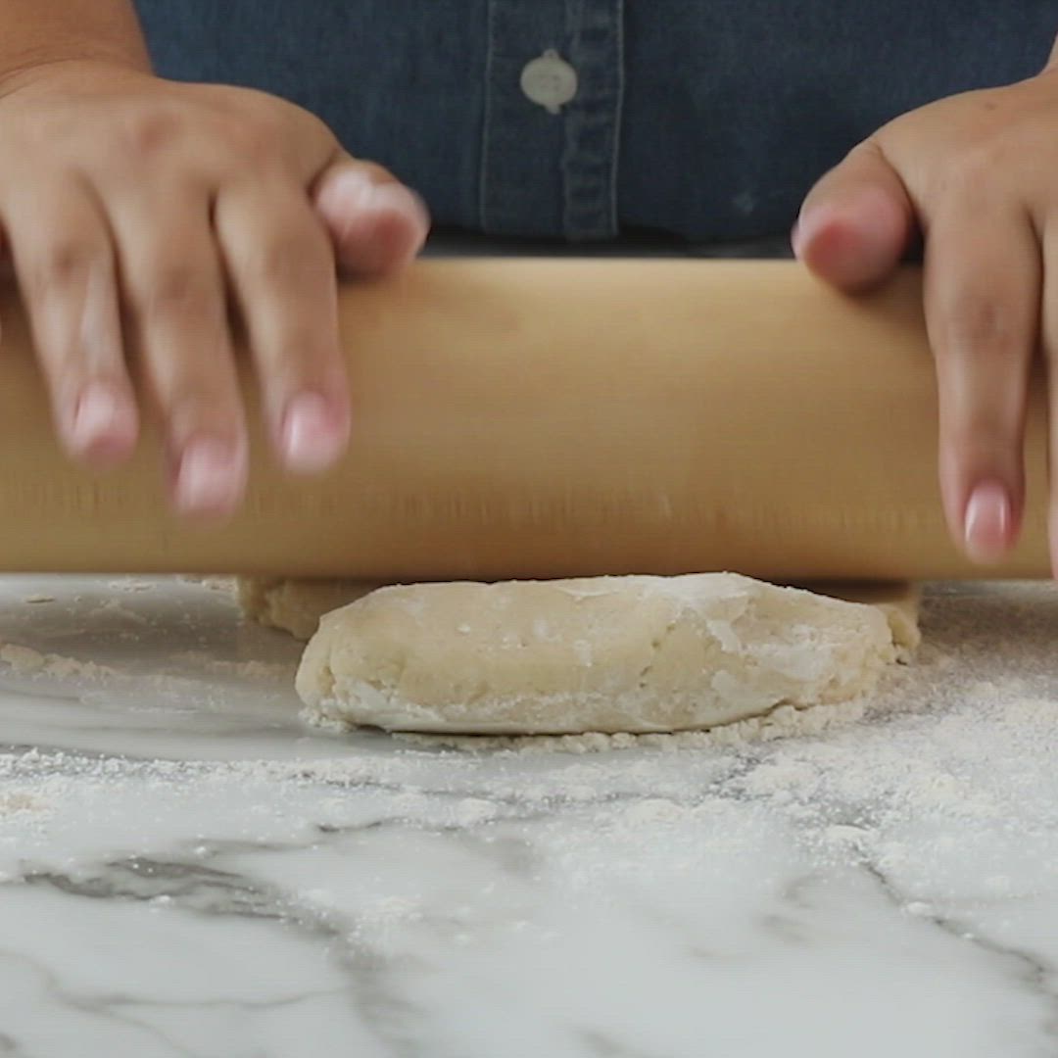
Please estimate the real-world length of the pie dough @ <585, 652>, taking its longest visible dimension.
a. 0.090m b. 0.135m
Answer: b.
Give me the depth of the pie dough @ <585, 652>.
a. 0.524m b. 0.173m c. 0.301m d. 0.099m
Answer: a.
